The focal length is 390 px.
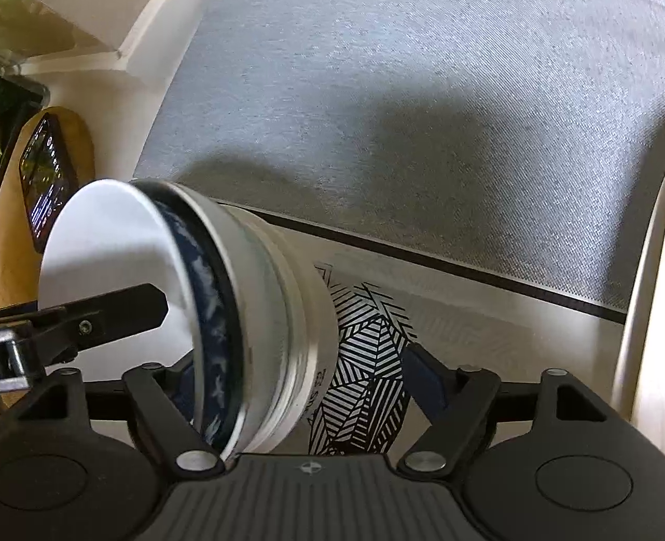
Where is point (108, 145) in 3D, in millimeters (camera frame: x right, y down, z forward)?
(-209, -117, 306)

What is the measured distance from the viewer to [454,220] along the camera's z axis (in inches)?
6.75

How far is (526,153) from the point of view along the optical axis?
0.162 m

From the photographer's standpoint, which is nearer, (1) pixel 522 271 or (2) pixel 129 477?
(2) pixel 129 477

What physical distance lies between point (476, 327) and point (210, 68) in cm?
25.7

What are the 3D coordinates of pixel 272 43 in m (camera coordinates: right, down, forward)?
(-0.042, -0.160, 0.238)

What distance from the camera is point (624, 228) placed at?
0.139 metres

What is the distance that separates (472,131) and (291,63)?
12.9cm

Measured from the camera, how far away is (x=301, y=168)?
20.9cm

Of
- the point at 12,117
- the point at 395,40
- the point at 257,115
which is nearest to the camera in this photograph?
the point at 395,40

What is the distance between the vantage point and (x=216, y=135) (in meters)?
0.242

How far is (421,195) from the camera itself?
18.0 centimetres

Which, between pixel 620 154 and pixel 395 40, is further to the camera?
pixel 395 40

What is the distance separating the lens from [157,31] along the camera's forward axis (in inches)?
9.86

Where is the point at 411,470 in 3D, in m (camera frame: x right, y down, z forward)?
(0.013, 0.033, 0.057)

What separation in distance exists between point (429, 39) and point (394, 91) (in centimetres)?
4.3

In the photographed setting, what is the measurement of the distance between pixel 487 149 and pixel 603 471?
155 mm

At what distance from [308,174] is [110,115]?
25.1cm

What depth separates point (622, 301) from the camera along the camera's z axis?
13.6cm

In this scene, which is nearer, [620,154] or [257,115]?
[620,154]

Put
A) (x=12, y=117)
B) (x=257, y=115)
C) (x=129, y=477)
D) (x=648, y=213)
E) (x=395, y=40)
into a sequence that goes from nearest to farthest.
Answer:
(x=129, y=477), (x=648, y=213), (x=395, y=40), (x=257, y=115), (x=12, y=117)

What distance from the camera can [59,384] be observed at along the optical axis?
71 millimetres

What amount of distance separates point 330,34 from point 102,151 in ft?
0.783
